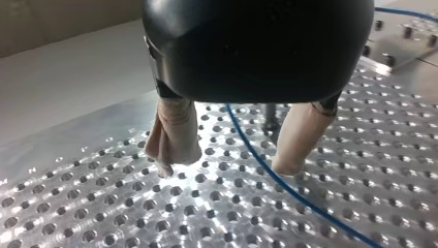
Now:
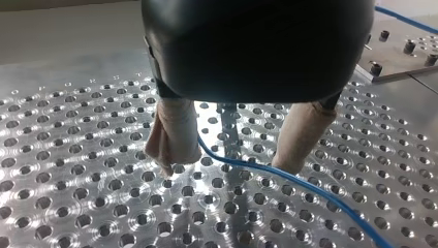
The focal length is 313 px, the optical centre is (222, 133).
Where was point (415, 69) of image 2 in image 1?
[424, 52]
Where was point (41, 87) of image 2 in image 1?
[58, 158]
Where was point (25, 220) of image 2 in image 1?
out of view
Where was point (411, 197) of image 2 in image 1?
out of view
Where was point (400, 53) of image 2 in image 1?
[402, 38]
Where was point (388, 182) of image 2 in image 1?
out of view
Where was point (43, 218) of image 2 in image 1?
out of view
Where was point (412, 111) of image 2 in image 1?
out of view
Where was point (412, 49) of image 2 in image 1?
[412, 32]
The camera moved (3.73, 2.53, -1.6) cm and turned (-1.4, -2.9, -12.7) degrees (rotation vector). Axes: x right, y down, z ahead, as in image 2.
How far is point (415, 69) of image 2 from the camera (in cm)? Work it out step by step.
Same point in image 1: (424, 52)
Lens distortion: small
With the camera's turn undone = (424, 52) rotated by (1.4, 2.9, 12.7) degrees = (463, 91)
Disparity in x = 463 - 415 = 48 px
Pixels from centre = 463 - 222 = 241 px
Depth = (focal length * move right - pixels from centre * move ahead) / disparity = (313 * 3.73 - 241 * (-1.6)) / 48 = (1167.49 - (-385.6)) / 48 = 1553.09 / 48 = 32.4 cm
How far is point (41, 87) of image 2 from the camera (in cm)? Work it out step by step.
Same point in image 1: (58, 158)
Lens distortion: small
With the camera's turn undone = (58, 158) rotated by (1.4, 2.9, 12.7) degrees = (77, 116)
Disparity in x = 77 - 41 = 36 px
Pixels from centre = 77 - 222 = -145 px
Depth = (focal length * move right - pixels from centre * move ahead) / disparity = (313 * 3.73 - (-145) * (-1.6)) / 36 = (1167.49 - 232) / 36 = 935.49 / 36 = 26.0 cm
